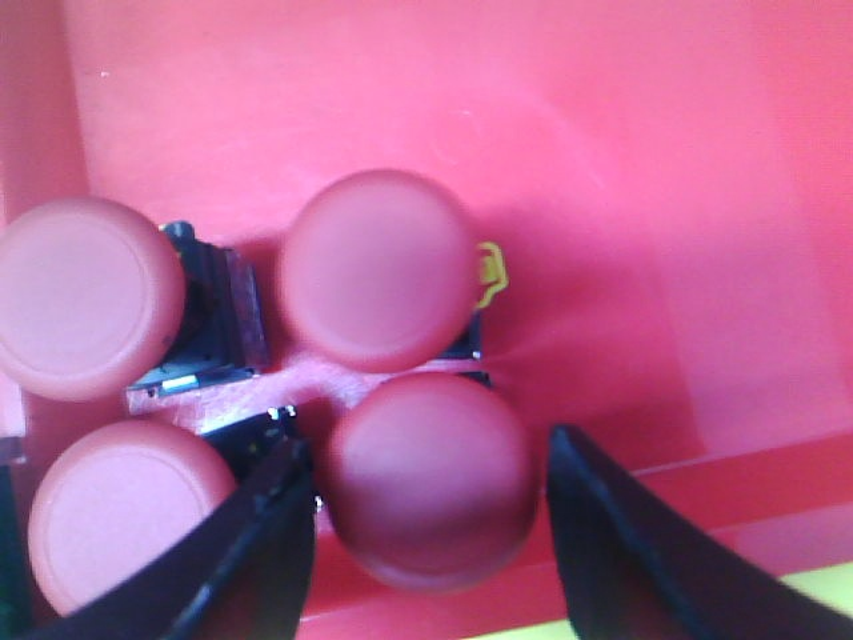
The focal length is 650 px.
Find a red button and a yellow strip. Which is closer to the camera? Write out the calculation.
Red button: at (435, 480), depth ≈ 11.3 cm
Yellow strip: at (835, 587), depth ≈ 18.5 cm
Depths: 11.3 < 18.5
Answer: red button
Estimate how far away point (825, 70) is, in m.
0.20
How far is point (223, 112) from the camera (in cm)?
20.5
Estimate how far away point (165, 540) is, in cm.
11.6
